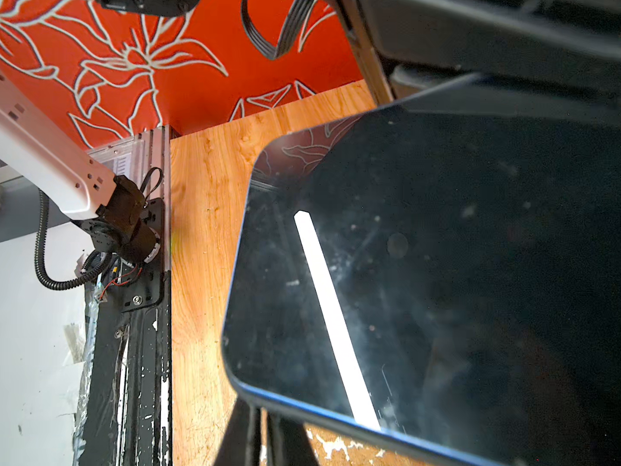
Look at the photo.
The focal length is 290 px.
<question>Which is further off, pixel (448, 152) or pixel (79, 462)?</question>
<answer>Pixel (79, 462)</answer>
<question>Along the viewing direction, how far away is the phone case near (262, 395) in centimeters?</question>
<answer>6.4 centimetres</answer>
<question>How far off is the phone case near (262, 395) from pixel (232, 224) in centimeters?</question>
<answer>44.5 centimetres</answer>
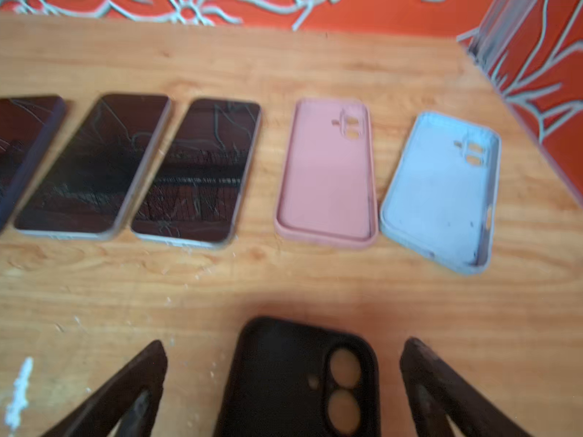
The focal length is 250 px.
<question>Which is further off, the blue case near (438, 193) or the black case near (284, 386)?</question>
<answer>The blue case</answer>
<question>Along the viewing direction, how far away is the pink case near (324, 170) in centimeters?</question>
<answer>20.4 centimetres</answer>
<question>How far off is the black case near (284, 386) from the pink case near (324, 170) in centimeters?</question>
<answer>14.4 centimetres</answer>
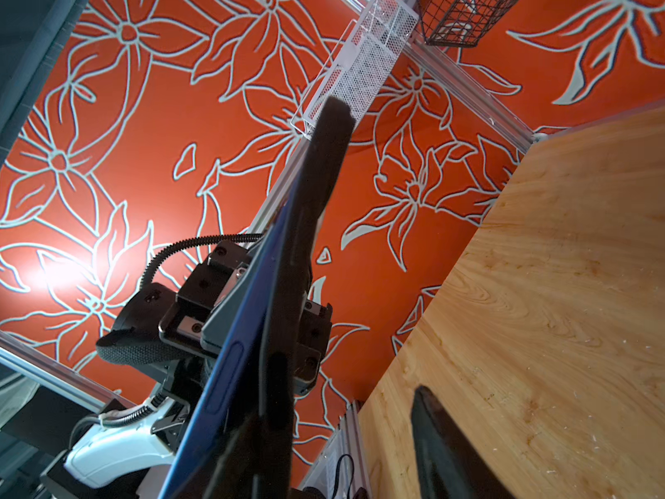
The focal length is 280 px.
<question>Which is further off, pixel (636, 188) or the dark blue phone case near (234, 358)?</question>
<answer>Pixel (636, 188)</answer>
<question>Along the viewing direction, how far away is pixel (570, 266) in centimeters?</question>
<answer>36.9 centimetres</answer>
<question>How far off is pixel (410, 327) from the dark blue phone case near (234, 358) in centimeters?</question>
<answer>68.9 centimetres</answer>
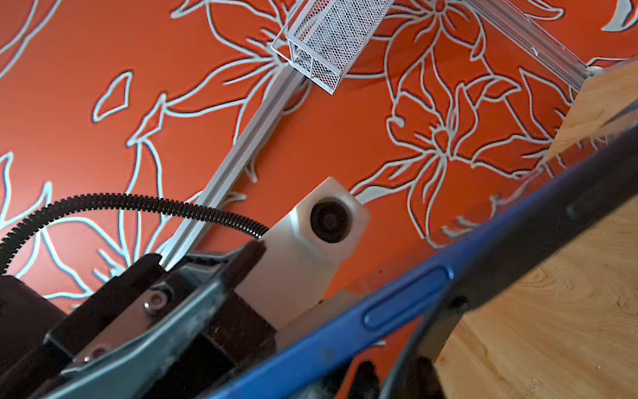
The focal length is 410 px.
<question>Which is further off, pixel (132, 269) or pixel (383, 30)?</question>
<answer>Pixel (383, 30)</answer>
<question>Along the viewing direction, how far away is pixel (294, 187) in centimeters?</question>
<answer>69.6 centimetres</answer>
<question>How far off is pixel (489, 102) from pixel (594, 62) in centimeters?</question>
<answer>19.5 centimetres</answer>
